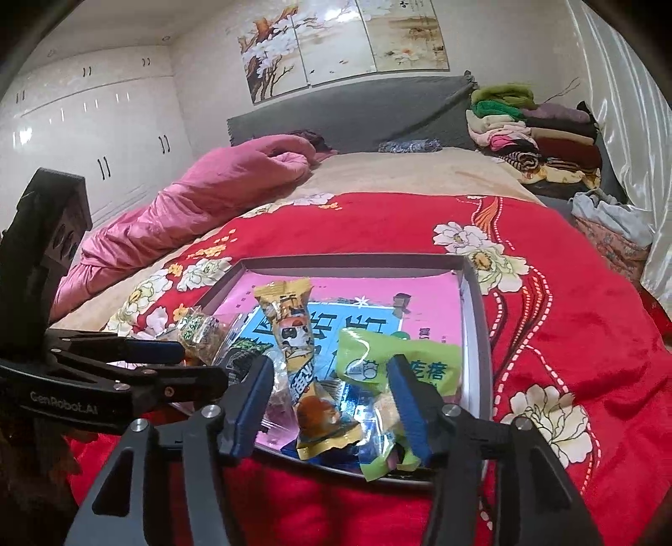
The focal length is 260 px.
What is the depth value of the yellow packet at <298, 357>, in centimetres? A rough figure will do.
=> About 14 centimetres
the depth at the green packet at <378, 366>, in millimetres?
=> About 145 millimetres
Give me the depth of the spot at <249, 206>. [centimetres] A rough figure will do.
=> About 82 centimetres
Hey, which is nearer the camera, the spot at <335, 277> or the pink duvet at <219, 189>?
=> The spot at <335, 277>
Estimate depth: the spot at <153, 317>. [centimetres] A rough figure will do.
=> About 32 centimetres
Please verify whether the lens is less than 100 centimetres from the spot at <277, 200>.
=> Yep
